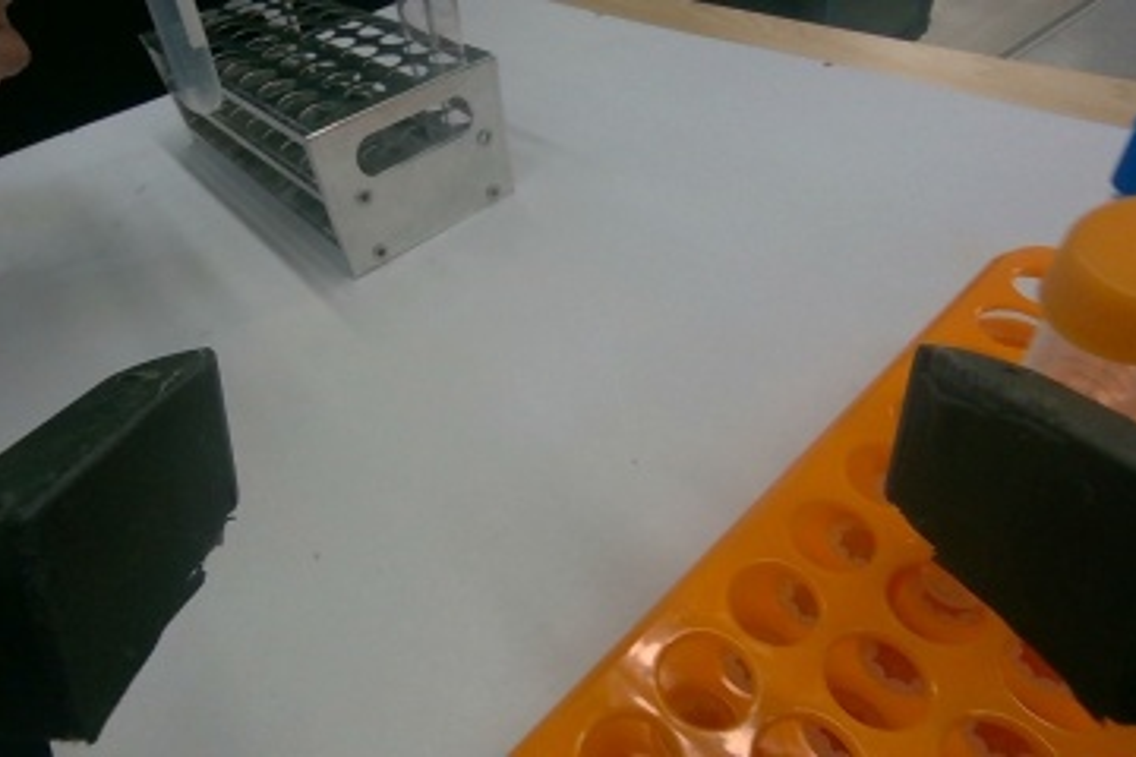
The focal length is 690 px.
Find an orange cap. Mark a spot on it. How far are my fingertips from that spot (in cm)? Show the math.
Where the fingertips would meet: pixel (564, 431), depth: about 11.2 cm
Orange cap: pixel (1112, 279), depth: about 8.4 cm
Ahead = object depth - fingertip depth = 8.4 - 11.2 = -2.8 cm
Right of the fingertips: about 6.6 cm
Down from the fingertips: about -2.1 cm
Total distance = sqrt(ahead^2 + right^2 + down^2) = sqrt((-2.8)^2 + 6.6^2 + (-2.1)^2) = 7.5 cm
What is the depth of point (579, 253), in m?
0.32
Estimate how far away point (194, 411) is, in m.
0.08
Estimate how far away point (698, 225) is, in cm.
32.4
